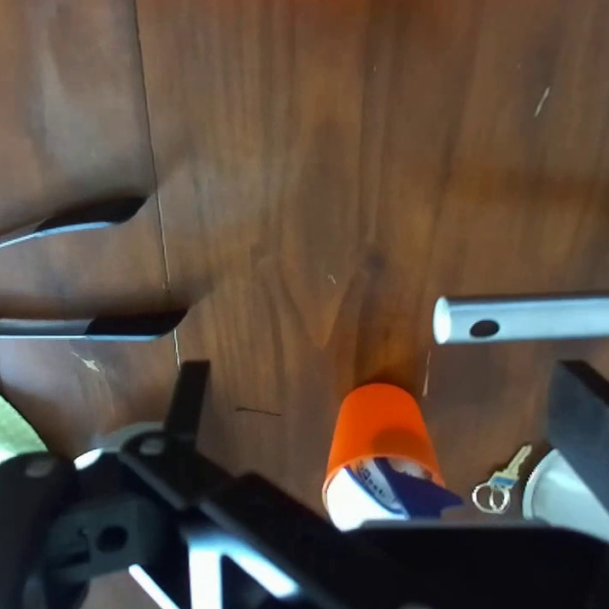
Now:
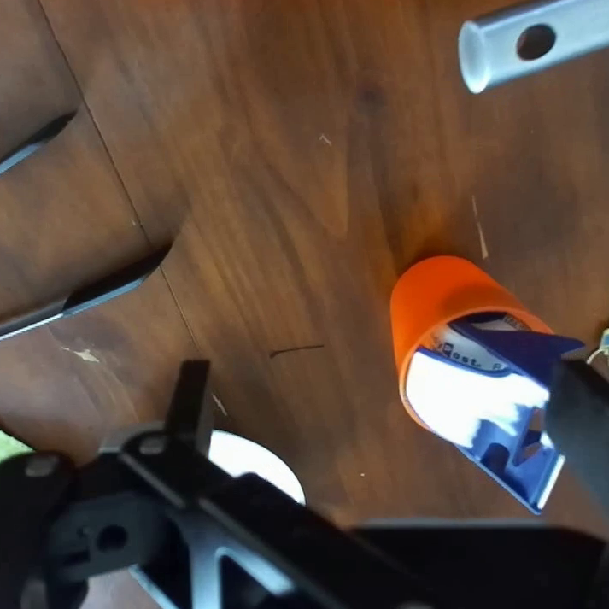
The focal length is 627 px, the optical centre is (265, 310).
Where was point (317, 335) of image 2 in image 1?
[277, 407]
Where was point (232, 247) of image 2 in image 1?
[234, 327]
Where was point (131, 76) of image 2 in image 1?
[199, 187]
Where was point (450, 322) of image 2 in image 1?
[374, 457]
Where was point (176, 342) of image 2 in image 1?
[165, 377]
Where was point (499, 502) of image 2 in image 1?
hidden
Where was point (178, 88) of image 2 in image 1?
[233, 207]
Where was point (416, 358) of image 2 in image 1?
[341, 473]
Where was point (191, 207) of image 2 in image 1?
[212, 289]
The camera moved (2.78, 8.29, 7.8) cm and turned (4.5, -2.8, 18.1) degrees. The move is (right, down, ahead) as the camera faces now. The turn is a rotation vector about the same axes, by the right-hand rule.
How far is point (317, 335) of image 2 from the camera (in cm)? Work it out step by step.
Same point in image 1: (277, 407)
Lens distortion: small
Corrected for the turn = (277, 407) rotated by (-4.5, 2.8, -18.1) degrees = (346, 444)
Parallax in y = 444 - 335 = 109 px
Pixels from centre = 444 - 310 = 134 px
Depth = (focal length * move down - pixels from centre * move ahead) / parallax = (627 * 8.29 - 134 * 7.8) / 109 = (5197.83 - 1045.2) / 109 = 4152.63 / 109 = 38.1 cm
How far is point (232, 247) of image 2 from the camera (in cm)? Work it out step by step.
Same point in image 1: (234, 327)
Lens distortion: small
Corrected for the turn = (234, 327) rotated by (-4.5, 2.8, -18.1) degrees = (279, 380)
Parallax in y = 380 - 247 = 133 px
Pixels from centre = 380 - 310 = 70 px
Depth = (focal length * move down - pixels from centre * move ahead) / parallax = (627 * 8.29 - 70 * 7.8) / 133 = (5197.83 - 546) / 133 = 4651.83 / 133 = 35.0 cm
